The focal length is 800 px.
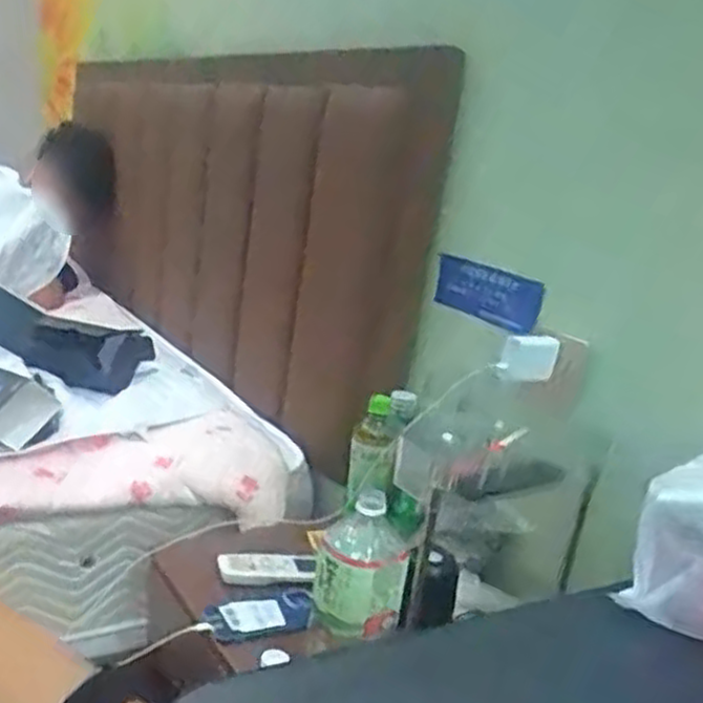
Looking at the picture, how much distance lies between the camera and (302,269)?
4.801ft

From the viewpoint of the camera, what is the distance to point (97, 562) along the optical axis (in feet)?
3.494

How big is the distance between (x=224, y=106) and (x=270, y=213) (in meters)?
0.306

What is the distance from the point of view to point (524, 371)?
0.990 metres

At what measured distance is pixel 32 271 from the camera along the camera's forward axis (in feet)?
6.210

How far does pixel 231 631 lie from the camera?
87.8cm

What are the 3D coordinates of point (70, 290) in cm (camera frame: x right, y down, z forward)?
(-76.4, -16.7, 214.5)

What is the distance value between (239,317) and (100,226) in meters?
0.684

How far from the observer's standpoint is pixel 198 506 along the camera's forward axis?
44.30 inches

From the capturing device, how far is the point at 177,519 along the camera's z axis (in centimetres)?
111.9

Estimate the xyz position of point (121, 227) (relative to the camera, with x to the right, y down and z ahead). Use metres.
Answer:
(-0.582, -0.311, 2.020)

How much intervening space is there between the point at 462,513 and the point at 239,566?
291mm

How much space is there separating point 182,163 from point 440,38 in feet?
3.033

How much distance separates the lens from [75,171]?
2190 millimetres

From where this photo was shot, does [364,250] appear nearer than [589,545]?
No

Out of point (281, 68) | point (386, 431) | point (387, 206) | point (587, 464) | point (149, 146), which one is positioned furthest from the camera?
point (149, 146)

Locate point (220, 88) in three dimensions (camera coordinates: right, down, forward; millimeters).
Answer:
(-274, -534, 1707)

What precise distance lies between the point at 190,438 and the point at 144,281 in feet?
2.600

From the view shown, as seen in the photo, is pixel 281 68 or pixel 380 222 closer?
pixel 380 222

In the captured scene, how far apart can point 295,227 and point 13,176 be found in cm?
95.6

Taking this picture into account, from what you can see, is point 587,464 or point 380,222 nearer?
point 587,464

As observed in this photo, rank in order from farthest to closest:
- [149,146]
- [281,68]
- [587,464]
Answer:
[149,146] > [281,68] > [587,464]

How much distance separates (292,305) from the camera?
4.903 feet
